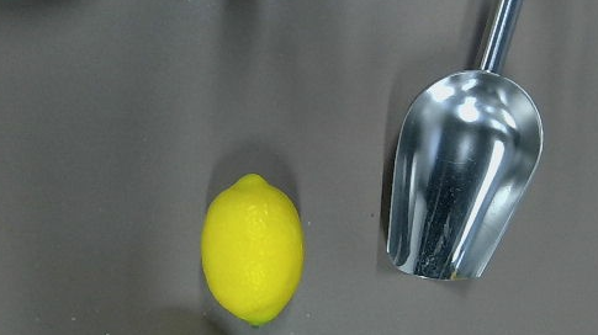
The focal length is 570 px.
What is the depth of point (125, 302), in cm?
38.0
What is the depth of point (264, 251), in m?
0.33
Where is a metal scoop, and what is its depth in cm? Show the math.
Pixel: (470, 143)
Edge pixels: (431, 87), (541, 133)
Span in the image = sqrt((541 - 431)**2 + (133 - 87)**2) = 119 px
True span ~ 8.1 cm
Distance = focal length * true span / span in the image = 570 * 8.1 / 119 = 38.8 cm
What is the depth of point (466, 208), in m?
0.39
